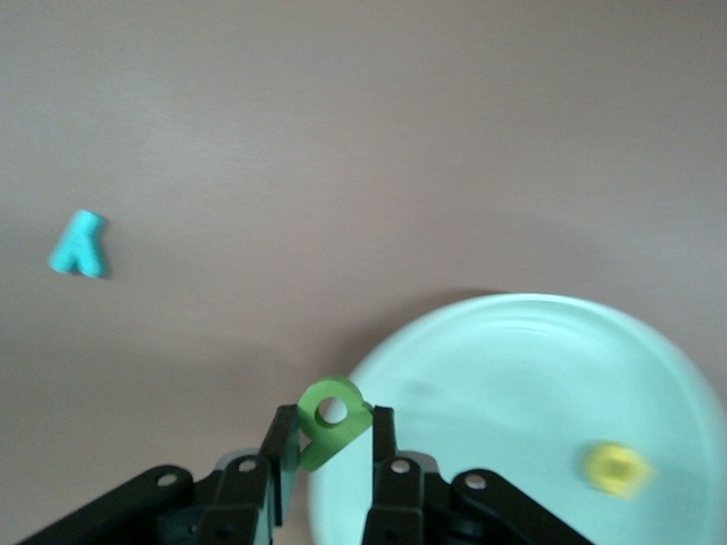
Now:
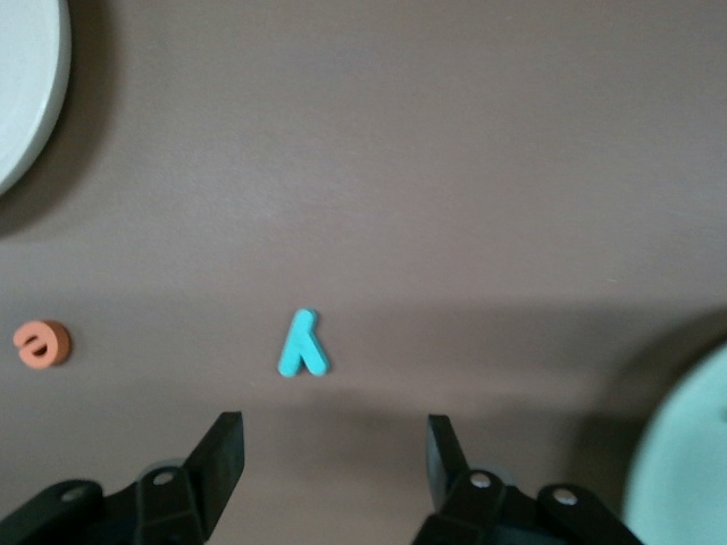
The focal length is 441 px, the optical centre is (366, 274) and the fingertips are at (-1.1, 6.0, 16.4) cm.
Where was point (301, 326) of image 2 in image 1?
[82, 227]
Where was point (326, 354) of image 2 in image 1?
[106, 260]
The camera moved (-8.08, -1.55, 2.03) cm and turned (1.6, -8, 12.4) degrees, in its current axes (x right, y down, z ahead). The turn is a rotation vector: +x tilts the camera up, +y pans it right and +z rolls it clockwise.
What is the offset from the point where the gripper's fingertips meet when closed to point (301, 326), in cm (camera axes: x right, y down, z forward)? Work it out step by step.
Same point in image 1: (82, 227)
Lens distortion: small
Without the rotation = (82, 227) rotated by (-1.6, 8, -12.4) degrees = (160, 293)
Shift in x = 160 - 301 = -141 px
Pixels from centre = 160 - 366 = -206 px
Depth = (focal length * move right - pixels from centre * move ahead) / shift = (441 * (-8.08) - (-206) * 2.03) / (-141) = (-3563.28 - (-418.18)) / (-141) = -3145.1 / (-141) = 22.3 cm
Right of the camera = (x - centre x) * depth / focal length = (301 - 366) * 22.3 / 441 = -3.3 cm
Down from the camera = (y - centre y) * depth / focal length = (326 - 274) * 22.3 / 441 = 2.6 cm
From the fingertips = (right, down, depth) - fingertips = (-3.3, 2.6, 22.3) - (-1.1, 6.0, 16.4) = (-2.2, -3.4, 5.9) cm
Would the fingertips close on that exact spot? no
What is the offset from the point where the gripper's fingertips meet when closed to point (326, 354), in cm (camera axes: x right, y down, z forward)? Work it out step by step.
Same point in image 1: (106, 260)
Lens distortion: small
Without the rotation = (106, 260) rotated by (-1.6, 8, -12.4) degrees = (187, 319)
Shift in x = 187 - 326 = -139 px
Pixels from centre = 187 - 366 = -179 px
Depth = (focal length * move right - pixels from centre * move ahead) / shift = (441 * (-8.08) - (-179) * 2.03) / (-139) = (-3563.28 - (-363.37)) / (-139) = -3199.91 / (-139) = 23.0 cm
Right of the camera = (x - centre x) * depth / focal length = (326 - 366) * 23.0 / 441 = -2.1 cm
Down from the camera = (y - centre y) * depth / focal length = (354 - 274) * 23.0 / 441 = 4.2 cm
From the fingertips = (right, down, depth) - fingertips = (-2.1, 4.2, 23.0) - (-1.1, 6.0, 16.4) = (-1.0, -1.8, 6.6) cm
Would the fingertips close on that exact spot? no
